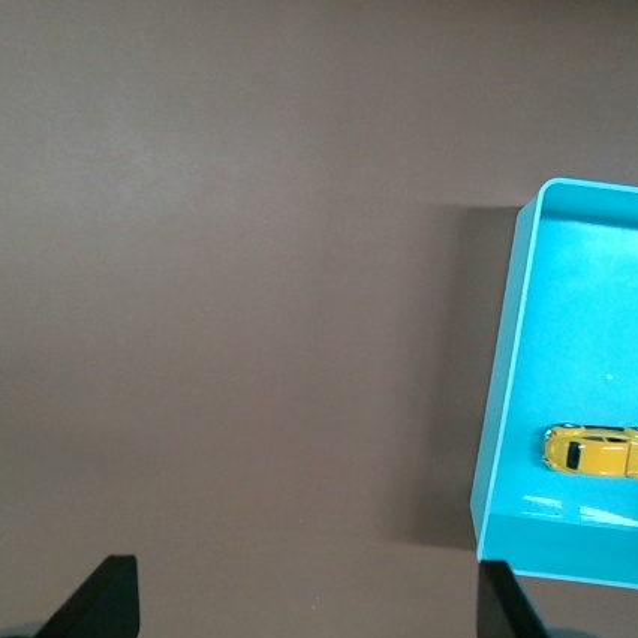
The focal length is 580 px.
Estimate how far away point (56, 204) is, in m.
0.550
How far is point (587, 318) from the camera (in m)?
0.546
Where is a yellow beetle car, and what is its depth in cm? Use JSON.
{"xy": [595, 450], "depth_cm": 52.7}
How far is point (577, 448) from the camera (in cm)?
53.1
